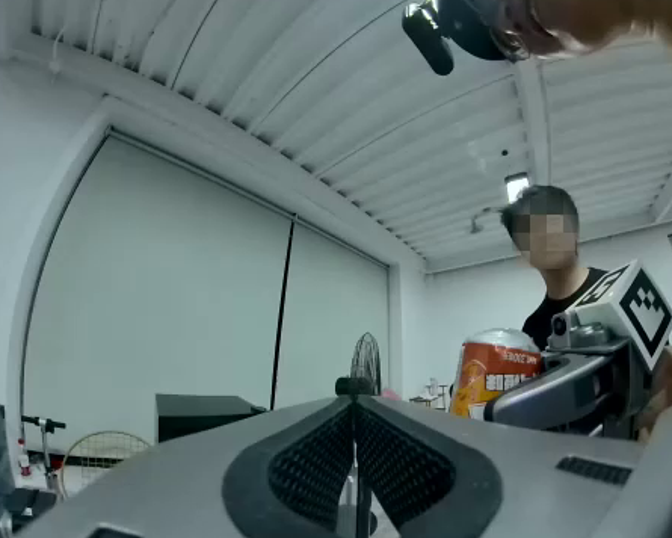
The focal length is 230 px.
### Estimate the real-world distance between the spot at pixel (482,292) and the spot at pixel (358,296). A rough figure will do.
~2.0 m

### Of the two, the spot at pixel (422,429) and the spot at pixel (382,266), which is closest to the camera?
the spot at pixel (422,429)

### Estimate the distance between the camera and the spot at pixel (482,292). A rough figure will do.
~3.1 m

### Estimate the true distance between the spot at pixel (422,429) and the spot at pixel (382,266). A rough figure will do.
~3.2 m

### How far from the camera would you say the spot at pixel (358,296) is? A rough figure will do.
~2.7 m

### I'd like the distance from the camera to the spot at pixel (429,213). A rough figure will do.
~2.6 m

